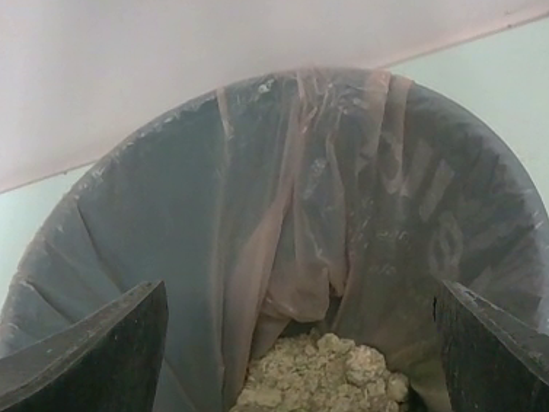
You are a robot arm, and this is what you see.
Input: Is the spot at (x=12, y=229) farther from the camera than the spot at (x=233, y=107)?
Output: yes
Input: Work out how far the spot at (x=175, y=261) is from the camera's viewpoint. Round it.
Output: roughly 35 centimetres
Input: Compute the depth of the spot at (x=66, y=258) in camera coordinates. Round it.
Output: roughly 30 centimetres
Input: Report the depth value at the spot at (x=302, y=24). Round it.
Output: roughly 65 centimetres
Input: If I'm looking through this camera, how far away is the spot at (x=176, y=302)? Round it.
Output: roughly 36 centimetres
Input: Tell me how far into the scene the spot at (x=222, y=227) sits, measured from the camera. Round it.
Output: roughly 34 centimetres
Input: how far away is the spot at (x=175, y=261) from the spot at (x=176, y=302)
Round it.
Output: roughly 3 centimetres
